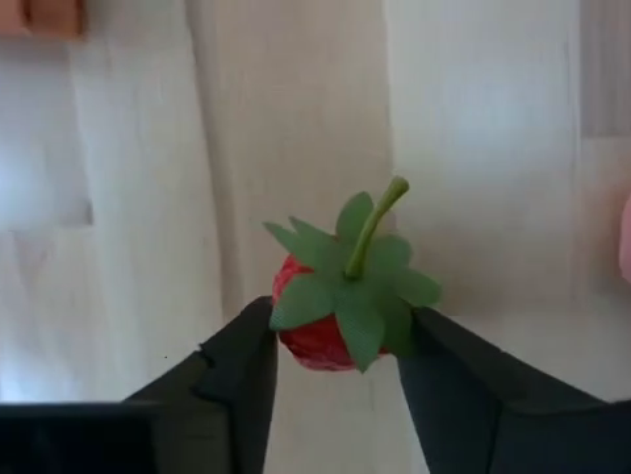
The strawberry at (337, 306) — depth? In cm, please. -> ~8.8 cm
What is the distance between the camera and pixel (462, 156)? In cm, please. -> ~11.1 cm
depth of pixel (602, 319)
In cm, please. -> ~11.1 cm
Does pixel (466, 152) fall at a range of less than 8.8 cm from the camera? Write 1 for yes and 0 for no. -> 0
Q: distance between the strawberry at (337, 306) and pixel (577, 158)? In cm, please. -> ~7.2 cm
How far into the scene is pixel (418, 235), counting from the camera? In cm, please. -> ~11.5 cm
